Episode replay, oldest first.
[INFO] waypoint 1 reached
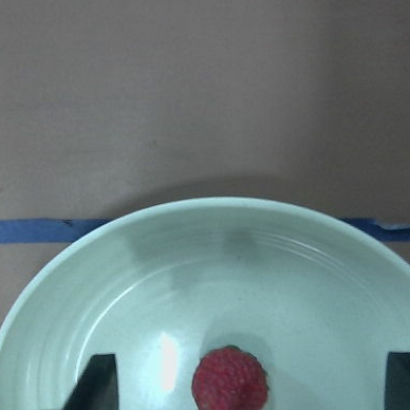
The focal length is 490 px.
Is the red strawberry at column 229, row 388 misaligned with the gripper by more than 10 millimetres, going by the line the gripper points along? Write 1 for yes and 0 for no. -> 1
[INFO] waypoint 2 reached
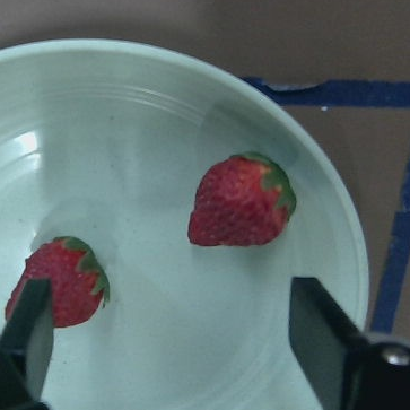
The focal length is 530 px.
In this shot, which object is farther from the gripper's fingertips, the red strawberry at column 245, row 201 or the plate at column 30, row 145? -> the plate
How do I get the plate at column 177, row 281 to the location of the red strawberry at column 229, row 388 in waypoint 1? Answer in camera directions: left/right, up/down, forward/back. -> right 21 millimetres, down 43 millimetres, back 2 millimetres
